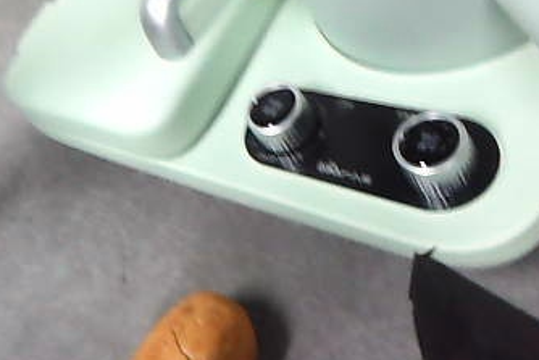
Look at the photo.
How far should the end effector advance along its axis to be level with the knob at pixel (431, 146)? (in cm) approx. 19.4 cm
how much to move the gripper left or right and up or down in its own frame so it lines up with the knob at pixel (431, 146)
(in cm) right 11.5 cm, down 6.2 cm
